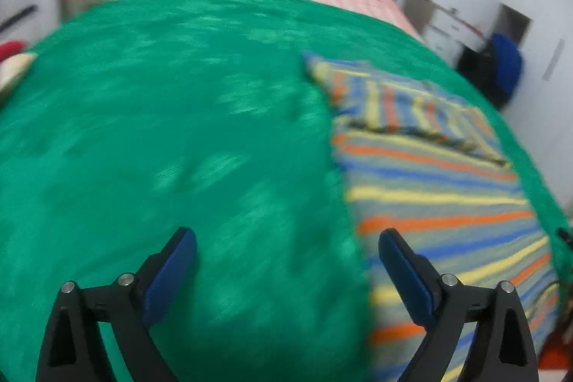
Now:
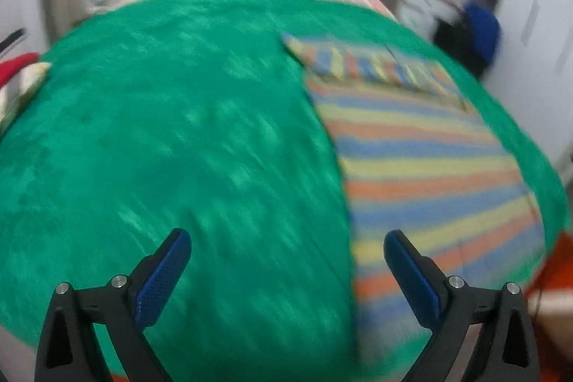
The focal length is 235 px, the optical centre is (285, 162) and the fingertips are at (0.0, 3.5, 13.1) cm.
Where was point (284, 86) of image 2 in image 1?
[301, 133]
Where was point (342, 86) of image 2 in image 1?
[377, 134]
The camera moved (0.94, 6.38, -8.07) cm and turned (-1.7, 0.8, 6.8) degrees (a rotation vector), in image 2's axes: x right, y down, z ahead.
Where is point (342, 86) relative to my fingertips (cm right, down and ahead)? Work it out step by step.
Same point in image 1: (377, 134)
Lens distortion: too large to triangulate
Depth ≈ 30.0 cm
Right of the camera ≈ 7.7 cm
Down from the camera ≈ -10.4 cm
Offset = (right, down, depth) - fingertips = (7.7, -10.4, 30.0) - (0.0, 3.5, 13.1) = (7.7, -13.9, 16.9) cm
Is that point where the fingertips would close? no
